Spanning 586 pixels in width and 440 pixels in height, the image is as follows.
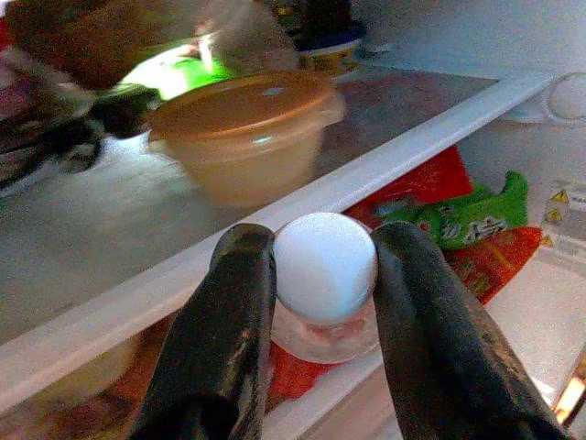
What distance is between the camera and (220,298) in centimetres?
6.7

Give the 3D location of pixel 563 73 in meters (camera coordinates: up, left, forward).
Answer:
(0.132, -0.242, 0.338)

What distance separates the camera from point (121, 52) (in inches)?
13.99

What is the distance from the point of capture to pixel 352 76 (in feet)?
1.532

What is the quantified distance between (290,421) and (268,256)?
0.949 feet

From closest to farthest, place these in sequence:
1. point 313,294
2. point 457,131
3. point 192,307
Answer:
1. point 192,307
2. point 313,294
3. point 457,131

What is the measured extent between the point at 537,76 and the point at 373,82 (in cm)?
16.2

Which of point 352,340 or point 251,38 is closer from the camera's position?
point 352,340

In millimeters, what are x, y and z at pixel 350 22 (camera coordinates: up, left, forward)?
(264, -72, 500)

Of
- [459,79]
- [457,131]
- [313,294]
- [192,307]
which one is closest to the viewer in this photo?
[192,307]

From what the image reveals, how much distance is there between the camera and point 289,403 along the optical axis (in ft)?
1.076

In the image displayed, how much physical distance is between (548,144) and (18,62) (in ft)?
1.640

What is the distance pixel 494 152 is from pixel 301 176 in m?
0.274

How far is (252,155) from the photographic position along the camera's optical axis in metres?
0.215

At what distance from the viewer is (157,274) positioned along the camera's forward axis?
197mm

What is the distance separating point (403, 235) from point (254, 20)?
423 millimetres

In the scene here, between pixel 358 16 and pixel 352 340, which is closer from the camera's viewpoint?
pixel 352 340

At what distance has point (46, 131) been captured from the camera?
1.083 ft

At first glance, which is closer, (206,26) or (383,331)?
(383,331)

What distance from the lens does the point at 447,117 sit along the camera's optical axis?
11.89 inches

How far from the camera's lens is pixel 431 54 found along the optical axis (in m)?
0.418

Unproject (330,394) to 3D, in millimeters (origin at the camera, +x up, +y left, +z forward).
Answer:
(-159, -31, 337)

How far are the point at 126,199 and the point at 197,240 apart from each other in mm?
99
